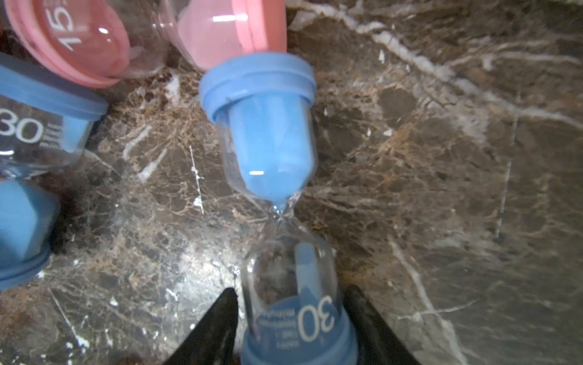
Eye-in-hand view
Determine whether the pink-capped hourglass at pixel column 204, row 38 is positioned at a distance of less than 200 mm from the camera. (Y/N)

Y

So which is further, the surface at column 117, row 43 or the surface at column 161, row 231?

the surface at column 161, row 231

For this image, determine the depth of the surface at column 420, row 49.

91 mm

